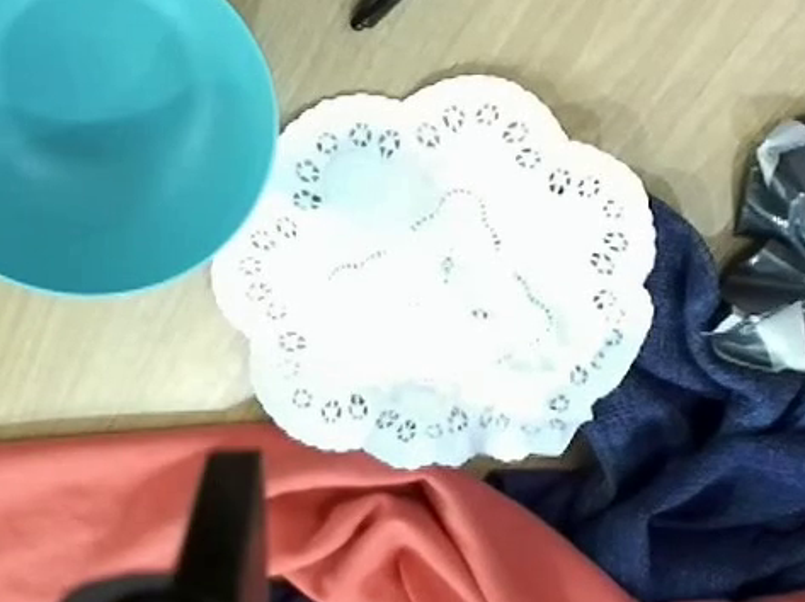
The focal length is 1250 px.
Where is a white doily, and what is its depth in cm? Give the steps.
Pixel: (441, 254)
Edges: (214, 291), (652, 253)
Size in the image = sqrt((652 - 214)**2 + (291 - 253)**2) = 440 px
Actual size ~ 23.1 cm
Distance from the camera = focal length * actual size / size in the image = 1250 * 23.1 / 440 = 65.6 cm
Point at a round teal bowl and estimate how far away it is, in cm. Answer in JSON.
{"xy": [77, 106], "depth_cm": 60.3}
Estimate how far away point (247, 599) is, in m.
0.13
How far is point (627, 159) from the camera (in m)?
0.65
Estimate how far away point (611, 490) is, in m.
0.71
